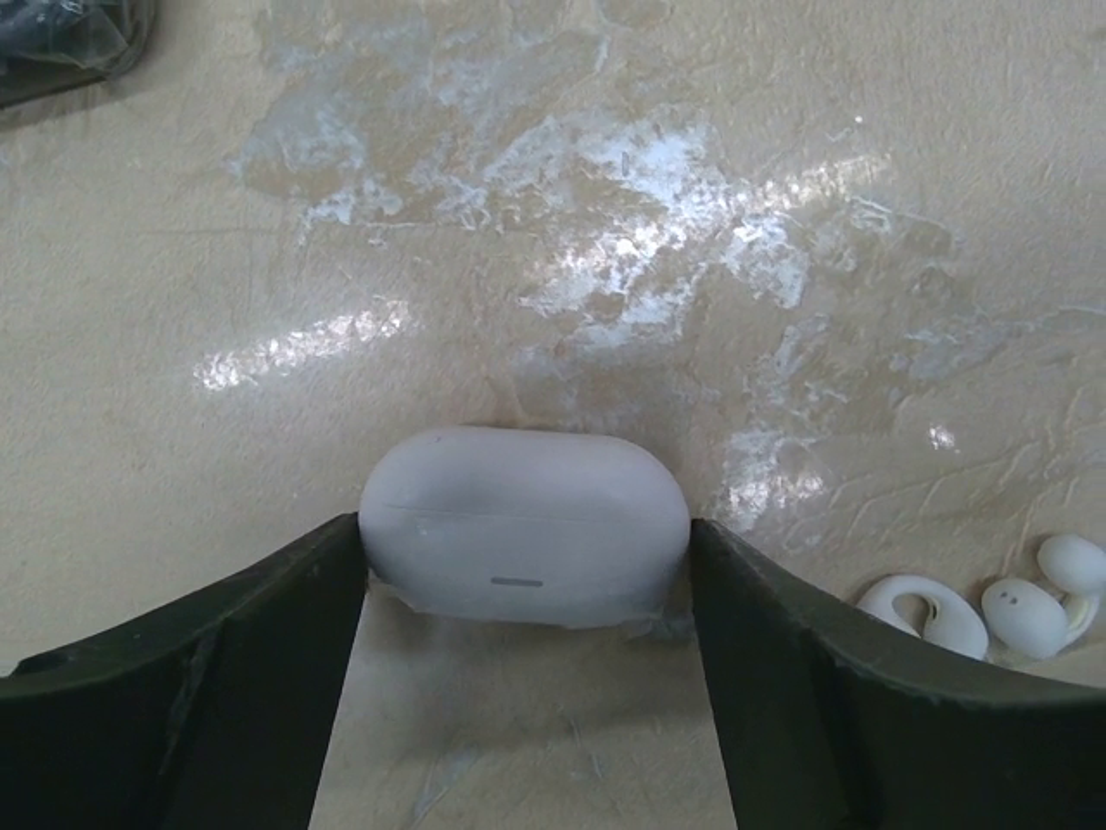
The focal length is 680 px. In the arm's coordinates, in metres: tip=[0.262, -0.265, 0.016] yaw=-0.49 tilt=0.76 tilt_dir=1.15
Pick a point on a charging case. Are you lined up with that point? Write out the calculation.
Charging case: pixel (515, 526)
Spot straight below the gripper: (526, 531)
Offset right in the image ≈ 0.000 m
Offset up in the image ≈ 0.006 m
Image right, in the arm's axes = (cos(yaw), sin(yaw)) = (cos(-0.49), sin(-0.49)) = (0.882, -0.471)
Image up, in the arm's axes = (-sin(yaw), cos(yaw)) = (0.471, 0.882)
Move = offset right × image right + offset up × image up = 0.000 × (0.882, -0.471) + 0.006 × (0.471, 0.882) = (0.003, 0.005) m
Target = tip + move = (0.262, -0.265) + (0.003, 0.005) = (0.265, -0.260) m
Length of the move = √(0.003² + 0.005²) = 0.006 m
Lined up (within 0.02 m)? 0.006 < 0.02, so yes
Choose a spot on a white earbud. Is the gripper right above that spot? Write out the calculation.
White earbud: pixel (954, 626)
Spot straight below the gripper: (526, 531)
Offset right in the image ≈ 0.093 m
Offset up in the image ≈ -0.019 m
Image right, in the arm's axes = (cos(yaw), sin(yaw)) = (cos(-0.49), sin(-0.49)) = (0.882, -0.471)
Image up, in the arm's axes = (-sin(yaw), cos(yaw)) = (0.471, 0.882)
Move = offset right × image right + offset up × image up = 0.093 × (0.882, -0.471) + (-0.019) × (0.471, 0.882) = (0.073, -0.061) m
Target = tip + move = (0.262, -0.265) + (0.073, -0.061) = (0.335, -0.326) m
Length of the move = √(0.073² + (-0.061)²) = 0.095 m
Lined up (within 0.02 m)? 0.095 ≥ 0.02, so no
